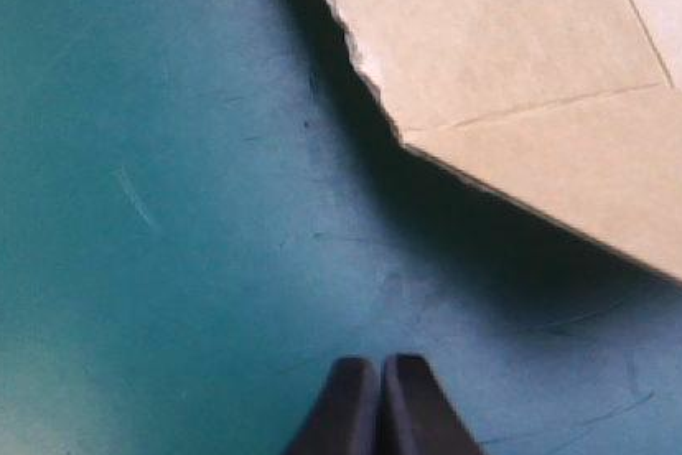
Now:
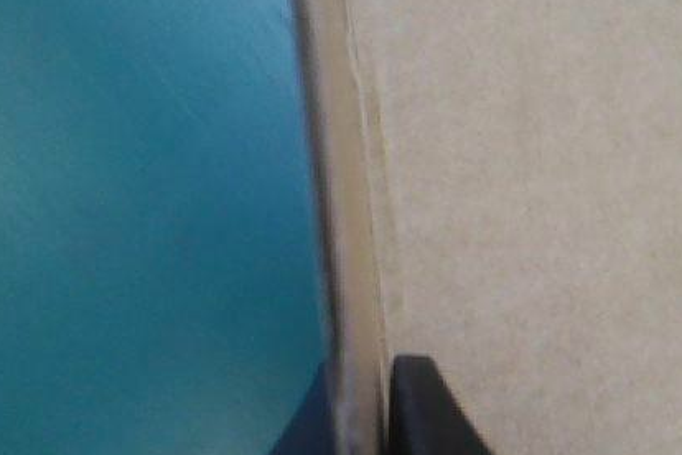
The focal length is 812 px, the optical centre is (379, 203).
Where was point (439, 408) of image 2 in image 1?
on the gripper
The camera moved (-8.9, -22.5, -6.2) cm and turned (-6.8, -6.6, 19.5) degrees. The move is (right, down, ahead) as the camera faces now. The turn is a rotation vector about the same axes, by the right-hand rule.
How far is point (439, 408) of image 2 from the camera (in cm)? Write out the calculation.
Match in image 1: it moves with the camera, so can't triangulate
Estimated depth ≈ 9.9 cm
